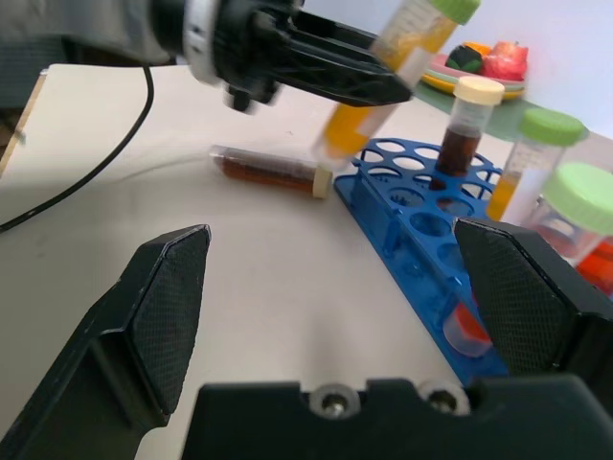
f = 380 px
<question>What distance separates the dark maroon tube at (270, 170) from the camera (centimetres)? Tell me briefly.</question>
<answer>Maybe 33.6 cm.</answer>
<question>51 cm: is the point at (310, 347) farther than that from the camera?</question>
<answer>no</answer>
<question>The point at (197, 56) is less than 10 cm from camera, true?</question>
<answer>no</answer>
<question>Distance of the point at (479, 297) from the lens (centimetres)? Tell me briefly.</question>
<answer>About 9.0 cm.</answer>
<question>I'd like the distance from the camera to the point at (383, 219). Measure in centimetres. Tell me briefly.</question>
<answer>That's 28.1 cm.</answer>
